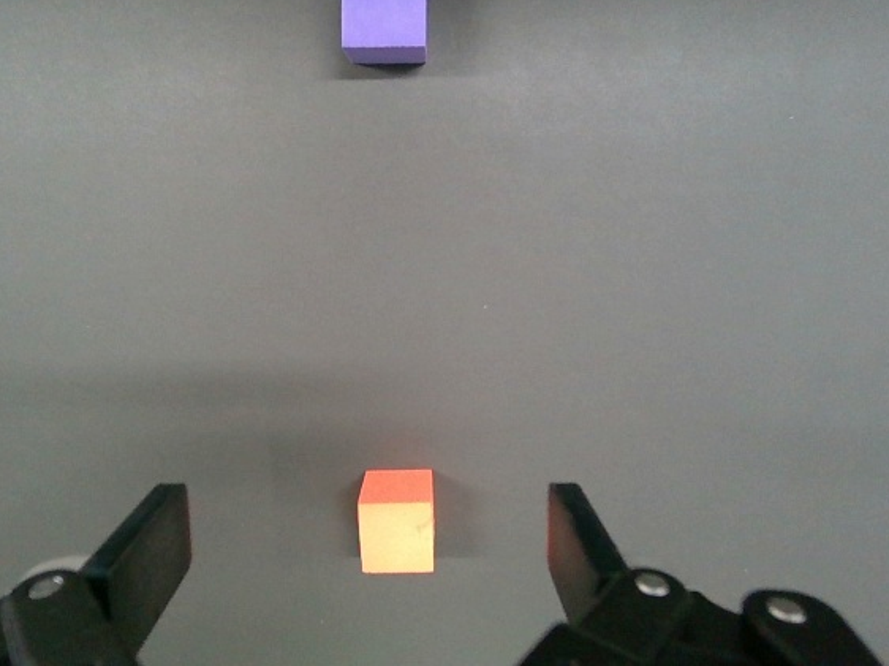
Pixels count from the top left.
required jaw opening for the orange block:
6cm
